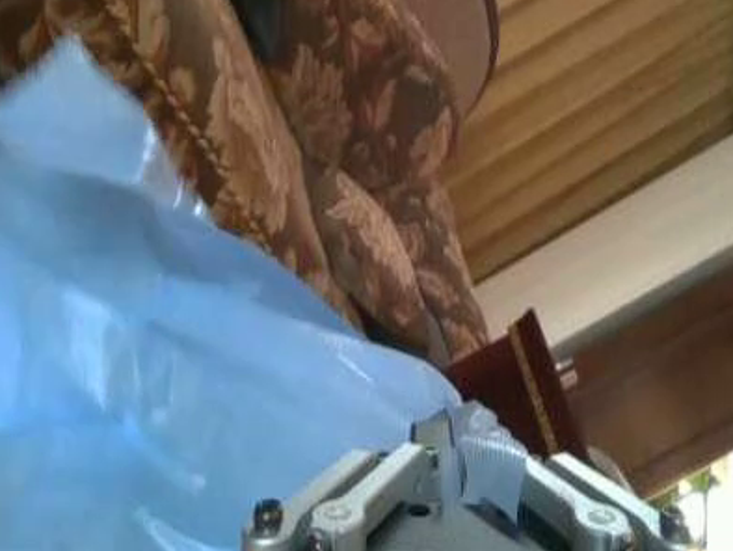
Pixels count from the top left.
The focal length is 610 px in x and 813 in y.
The depth at point (497, 136) is 3.20 m.
A string stretched from point (497, 136) to point (445, 252) would measure 1.53 m.
Seen from the camera, point (354, 293) lies at a depth of 1.44 m.
